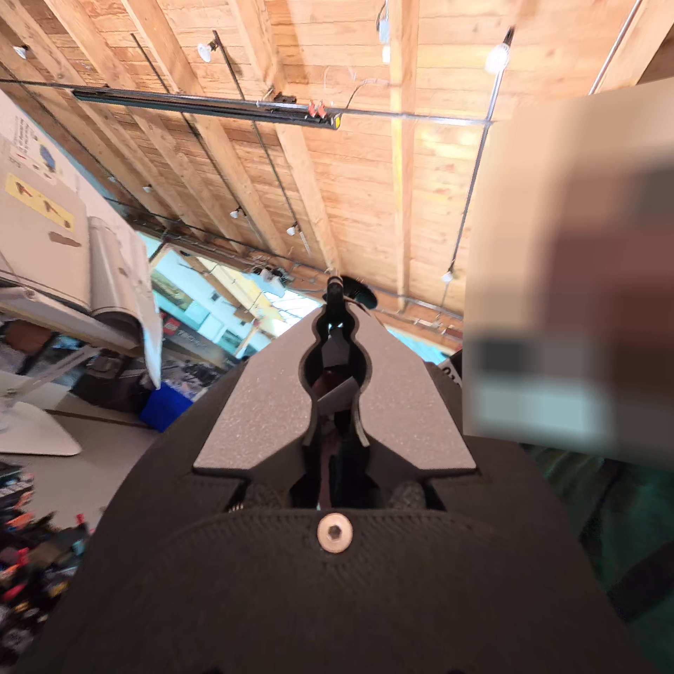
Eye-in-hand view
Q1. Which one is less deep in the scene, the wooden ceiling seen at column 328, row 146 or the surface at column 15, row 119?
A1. The surface at column 15, row 119

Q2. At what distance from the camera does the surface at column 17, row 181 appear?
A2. 13.3 inches

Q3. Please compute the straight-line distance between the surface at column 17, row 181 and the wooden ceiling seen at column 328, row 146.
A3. 129.1 inches

